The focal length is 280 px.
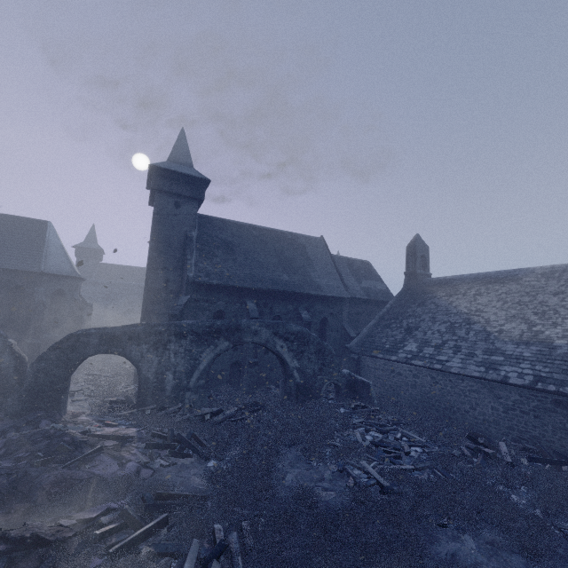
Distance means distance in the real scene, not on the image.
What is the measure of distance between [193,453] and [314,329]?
13.9m

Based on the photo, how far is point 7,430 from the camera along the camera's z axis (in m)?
10.3

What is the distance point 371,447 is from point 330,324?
41.6 feet

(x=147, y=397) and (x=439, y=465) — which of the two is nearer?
(x=439, y=465)

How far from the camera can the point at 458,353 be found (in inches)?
612

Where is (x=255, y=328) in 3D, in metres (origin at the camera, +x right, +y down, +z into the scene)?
(-1.62, 2.51, 15.93)

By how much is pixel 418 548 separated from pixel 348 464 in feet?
11.9

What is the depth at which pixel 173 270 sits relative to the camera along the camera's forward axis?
2066cm

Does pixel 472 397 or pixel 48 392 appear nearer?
pixel 48 392

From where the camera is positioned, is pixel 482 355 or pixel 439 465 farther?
pixel 482 355

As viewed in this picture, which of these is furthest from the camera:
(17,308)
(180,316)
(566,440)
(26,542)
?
(17,308)

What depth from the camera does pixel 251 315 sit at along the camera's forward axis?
19266mm

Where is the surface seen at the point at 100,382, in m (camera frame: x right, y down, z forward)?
(-12.14, 6.55, 18.81)

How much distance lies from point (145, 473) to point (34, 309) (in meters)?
19.2

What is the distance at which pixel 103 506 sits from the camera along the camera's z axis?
6.73m

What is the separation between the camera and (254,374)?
18.6 m

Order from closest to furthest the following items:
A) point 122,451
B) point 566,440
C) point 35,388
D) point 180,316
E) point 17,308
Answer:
point 122,451 < point 566,440 < point 35,388 < point 180,316 < point 17,308

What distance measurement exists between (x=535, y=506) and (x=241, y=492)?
28.1 ft

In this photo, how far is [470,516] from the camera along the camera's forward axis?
7.47m

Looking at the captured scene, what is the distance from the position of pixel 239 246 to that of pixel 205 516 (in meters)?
18.2

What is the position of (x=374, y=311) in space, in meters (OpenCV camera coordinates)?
(8.41, 2.58, 26.25)

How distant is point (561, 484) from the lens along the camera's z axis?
893cm

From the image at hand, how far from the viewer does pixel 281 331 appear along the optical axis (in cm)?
1652
